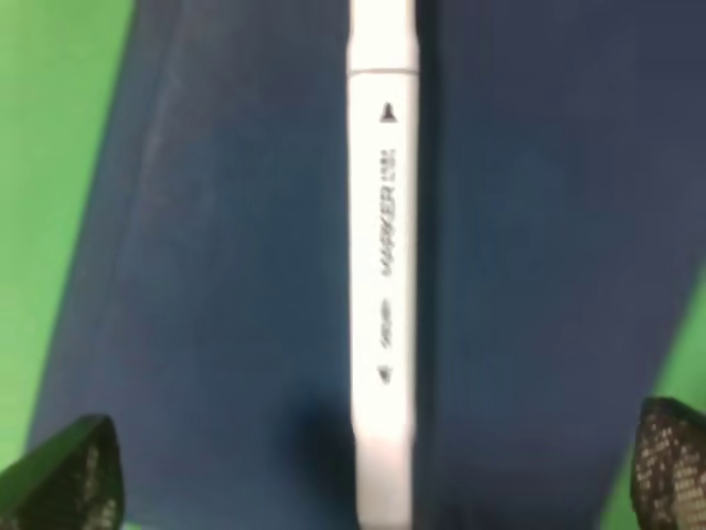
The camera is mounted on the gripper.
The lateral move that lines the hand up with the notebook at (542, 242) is 5.0 cm right.
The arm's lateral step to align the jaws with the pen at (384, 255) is 0.6 cm right.
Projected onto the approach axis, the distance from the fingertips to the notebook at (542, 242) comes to 6.9 cm.
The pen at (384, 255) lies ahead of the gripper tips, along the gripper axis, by 5.1 cm.
